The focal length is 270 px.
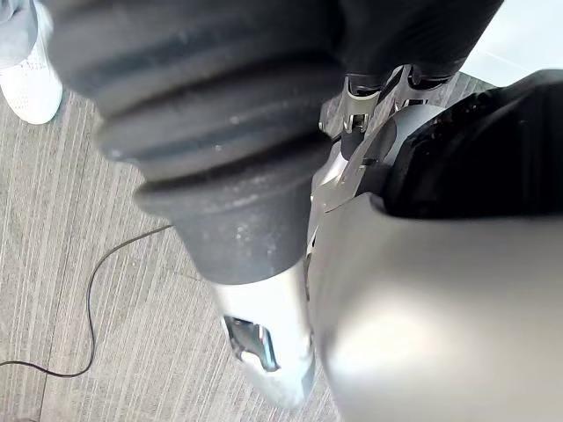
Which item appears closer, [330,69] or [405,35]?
[330,69]

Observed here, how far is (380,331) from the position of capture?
6.2 cm

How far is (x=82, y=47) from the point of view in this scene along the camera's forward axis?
1.63 inches

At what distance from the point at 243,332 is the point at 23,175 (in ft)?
2.694

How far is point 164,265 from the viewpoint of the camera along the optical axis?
2.326ft

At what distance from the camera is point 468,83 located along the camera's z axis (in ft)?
1.832

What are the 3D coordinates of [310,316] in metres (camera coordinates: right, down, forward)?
(0.011, 0.030, 0.083)

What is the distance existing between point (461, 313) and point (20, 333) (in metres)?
1.057

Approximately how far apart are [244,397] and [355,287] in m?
0.951

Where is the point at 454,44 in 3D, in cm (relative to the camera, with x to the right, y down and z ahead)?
(5.8, -5.7, 8.6)

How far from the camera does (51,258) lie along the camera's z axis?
0.680 meters

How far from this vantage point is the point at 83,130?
0.606 meters

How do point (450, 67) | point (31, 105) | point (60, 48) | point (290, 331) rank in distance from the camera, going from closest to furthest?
1. point (60, 48)
2. point (290, 331)
3. point (450, 67)
4. point (31, 105)

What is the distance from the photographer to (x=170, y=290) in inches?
28.70

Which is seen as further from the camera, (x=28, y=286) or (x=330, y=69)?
(x=28, y=286)

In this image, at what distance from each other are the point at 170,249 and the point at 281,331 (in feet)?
2.265

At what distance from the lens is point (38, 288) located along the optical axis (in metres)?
0.699

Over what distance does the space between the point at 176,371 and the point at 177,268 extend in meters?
0.339

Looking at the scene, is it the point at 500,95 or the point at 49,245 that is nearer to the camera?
the point at 500,95

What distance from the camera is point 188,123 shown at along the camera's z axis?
0.150ft

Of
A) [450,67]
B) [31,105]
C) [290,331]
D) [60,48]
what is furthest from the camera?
[31,105]

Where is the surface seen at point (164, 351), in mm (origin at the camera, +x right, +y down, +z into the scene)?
(-329, 383, 778)

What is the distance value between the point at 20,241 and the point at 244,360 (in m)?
0.867
